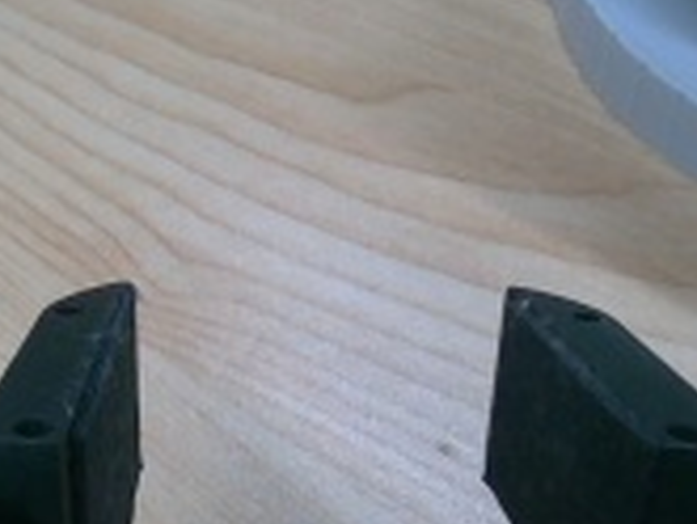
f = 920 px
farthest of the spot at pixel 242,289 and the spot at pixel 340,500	the spot at pixel 242,289
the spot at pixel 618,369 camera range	8.7 cm
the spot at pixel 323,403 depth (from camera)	15.1 cm
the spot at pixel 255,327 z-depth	16.3 cm
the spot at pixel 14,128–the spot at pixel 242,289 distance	7.5 cm
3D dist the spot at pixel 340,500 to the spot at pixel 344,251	5.1 cm
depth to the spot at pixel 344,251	17.3 cm
